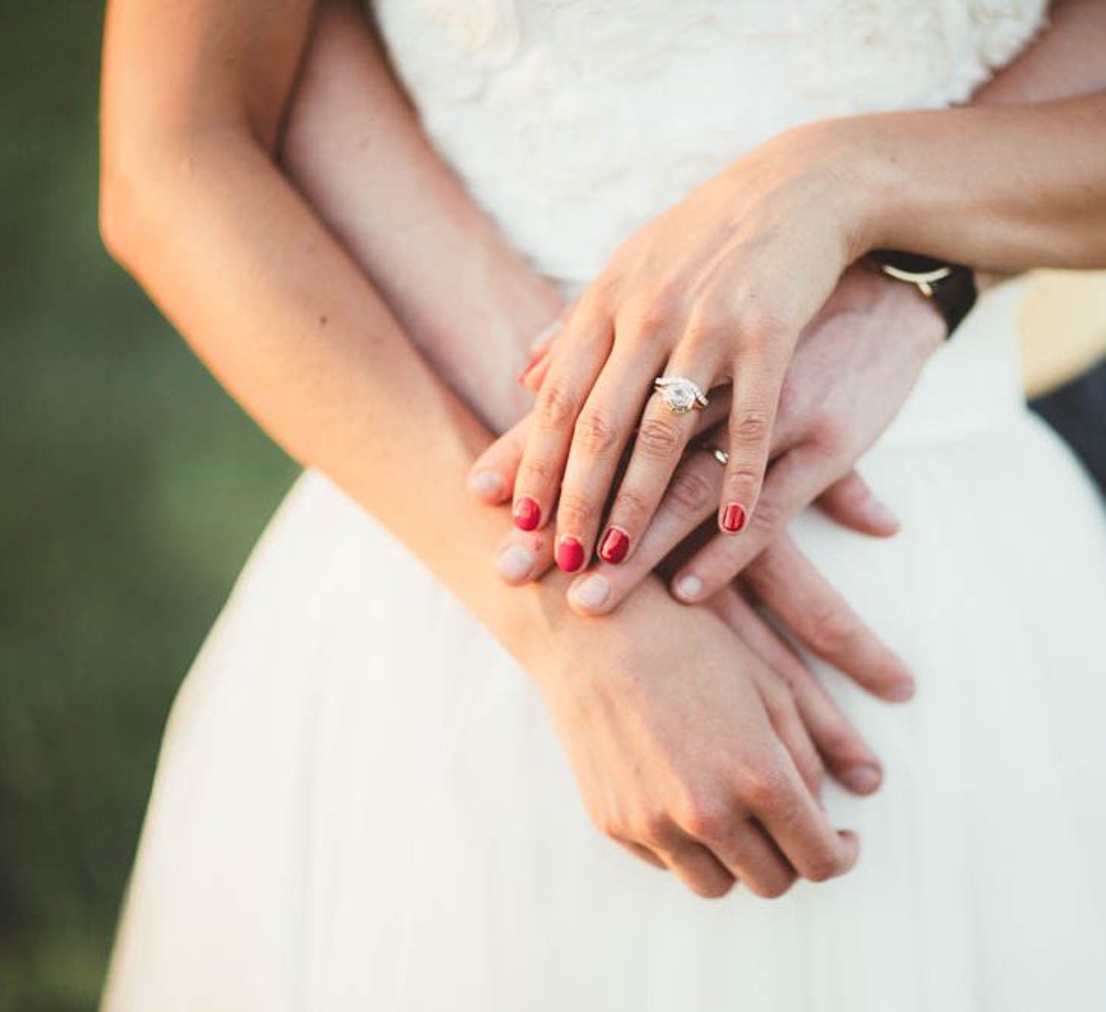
the watch depth estimate ... 58 cm.
the surface at 232,697 z-depth ... 62 cm.
the surface at 287,90 ↔ the watch at 932,281 distance ... 24 cm.
Euclidean distance the surface at 988,143 to the surface at 232,697 ... 34 cm.
the surface at 323,254 camera depth ... 57 cm.
the surface at 988,143 z distance from camera ... 56 cm.
the surface at 287,90 depth ... 60 cm.
